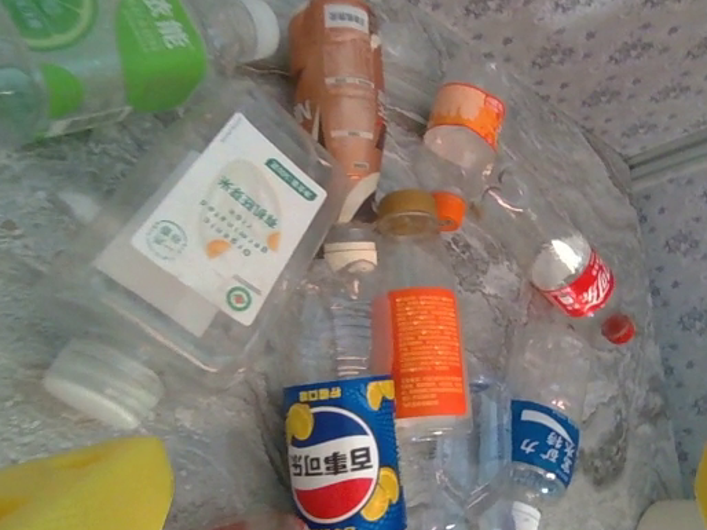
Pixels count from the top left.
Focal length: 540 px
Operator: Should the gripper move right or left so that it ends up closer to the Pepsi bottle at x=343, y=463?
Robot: Left
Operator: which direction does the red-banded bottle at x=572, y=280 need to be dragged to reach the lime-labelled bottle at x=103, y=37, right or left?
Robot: Left
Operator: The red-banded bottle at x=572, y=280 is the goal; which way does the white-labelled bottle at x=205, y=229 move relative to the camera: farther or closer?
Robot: Farther
